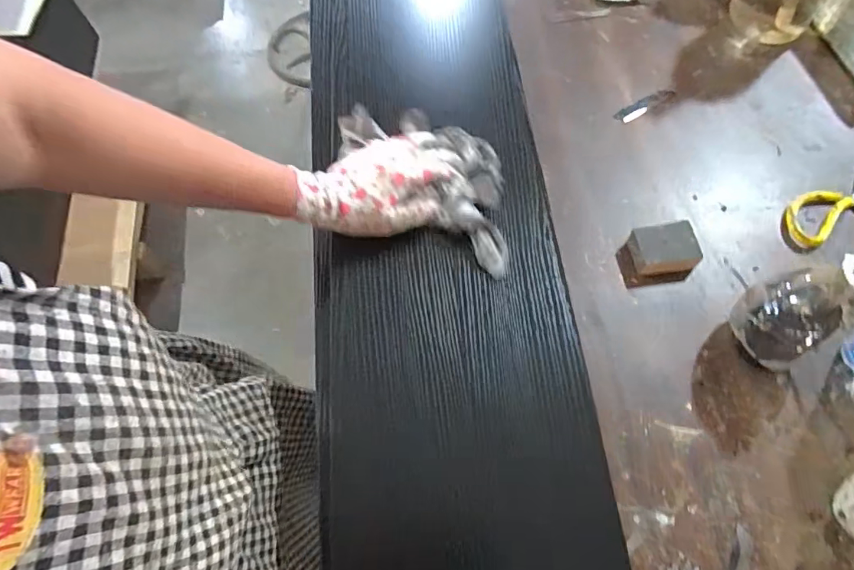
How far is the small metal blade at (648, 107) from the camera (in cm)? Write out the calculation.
Edge pixels: (616, 120), (674, 90)
True size ≈ 8.9 cm
Size in pixels = sqrt((674 - 616)^2 + (120 - 90)^2) = 65 px
Focal length ≈ 470 px
Distance = focal length * true size / size in pixels = 470 * 8.9 / 65 = 64.4 cm
